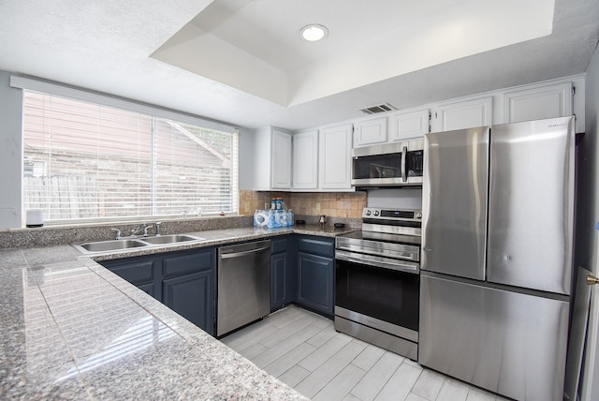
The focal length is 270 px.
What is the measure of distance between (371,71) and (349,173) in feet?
3.78

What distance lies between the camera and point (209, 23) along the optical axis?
1.91 metres

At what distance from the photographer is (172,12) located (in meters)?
1.36

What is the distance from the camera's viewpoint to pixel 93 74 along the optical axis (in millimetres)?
1989

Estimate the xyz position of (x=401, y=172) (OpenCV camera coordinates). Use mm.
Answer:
(916, -249, 2457)

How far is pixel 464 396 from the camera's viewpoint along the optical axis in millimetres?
1775

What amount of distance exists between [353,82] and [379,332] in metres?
2.07

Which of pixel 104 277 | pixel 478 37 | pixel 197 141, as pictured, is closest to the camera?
pixel 104 277

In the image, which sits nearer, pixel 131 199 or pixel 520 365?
pixel 520 365

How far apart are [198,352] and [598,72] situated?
2.31 meters

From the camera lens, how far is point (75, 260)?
1585 mm

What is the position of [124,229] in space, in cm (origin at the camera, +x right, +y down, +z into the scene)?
(-156, 26, 244)

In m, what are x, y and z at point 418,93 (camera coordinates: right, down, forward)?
(0.97, -0.87, 2.21)

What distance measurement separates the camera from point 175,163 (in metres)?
2.88

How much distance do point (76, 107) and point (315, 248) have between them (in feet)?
8.09

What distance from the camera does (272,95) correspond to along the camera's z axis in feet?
8.16

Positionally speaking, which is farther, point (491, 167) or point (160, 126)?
point (160, 126)

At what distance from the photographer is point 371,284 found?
237 centimetres

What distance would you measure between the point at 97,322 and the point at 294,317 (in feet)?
7.61

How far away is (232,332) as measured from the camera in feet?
8.36

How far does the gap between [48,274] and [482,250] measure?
247 cm

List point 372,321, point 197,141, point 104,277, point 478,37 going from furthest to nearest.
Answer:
point 197,141 → point 372,321 → point 478,37 → point 104,277
